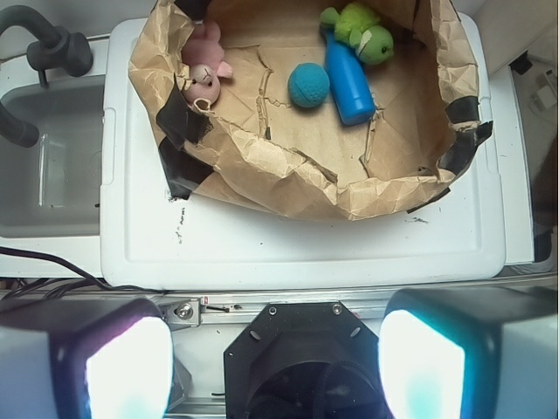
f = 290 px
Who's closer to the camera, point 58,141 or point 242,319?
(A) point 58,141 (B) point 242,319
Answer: (B)
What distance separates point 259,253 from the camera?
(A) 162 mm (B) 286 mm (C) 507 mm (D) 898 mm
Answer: (B)
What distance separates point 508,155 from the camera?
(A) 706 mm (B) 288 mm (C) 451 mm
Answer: (B)
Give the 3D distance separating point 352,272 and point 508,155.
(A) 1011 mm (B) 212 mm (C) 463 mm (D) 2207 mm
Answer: (B)
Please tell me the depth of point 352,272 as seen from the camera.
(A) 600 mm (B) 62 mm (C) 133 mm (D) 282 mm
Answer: (D)
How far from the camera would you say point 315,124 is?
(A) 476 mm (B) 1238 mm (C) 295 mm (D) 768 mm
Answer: (C)
